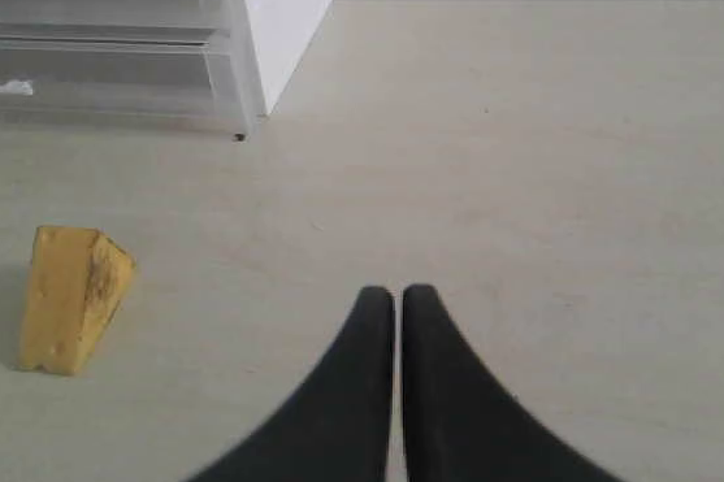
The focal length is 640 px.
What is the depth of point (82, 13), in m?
0.446
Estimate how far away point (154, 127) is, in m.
0.486
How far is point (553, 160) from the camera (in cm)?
43.4
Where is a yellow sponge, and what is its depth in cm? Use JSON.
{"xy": [73, 298], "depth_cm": 31.9}
